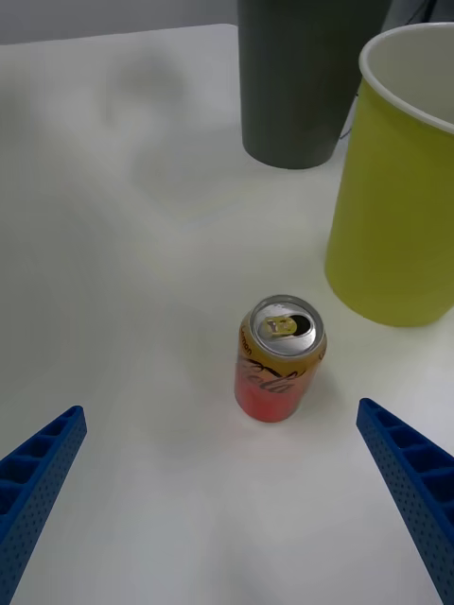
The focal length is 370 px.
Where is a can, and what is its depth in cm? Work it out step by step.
Pixel: (278, 359)
Edge pixels: (238, 339), (313, 376)
Size in pixels = sqrt((313 - 238)**2 + (376 - 339)**2) = 84 px
Real size ~ 6.2 cm
Depth = focal length * real size / size in pixels = 370 * 6.2 / 84 = 27.3 cm
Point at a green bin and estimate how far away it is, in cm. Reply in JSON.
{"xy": [398, 218], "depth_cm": 30.9}
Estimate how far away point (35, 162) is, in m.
0.582
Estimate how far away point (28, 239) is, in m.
0.478
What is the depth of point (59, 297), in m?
0.426
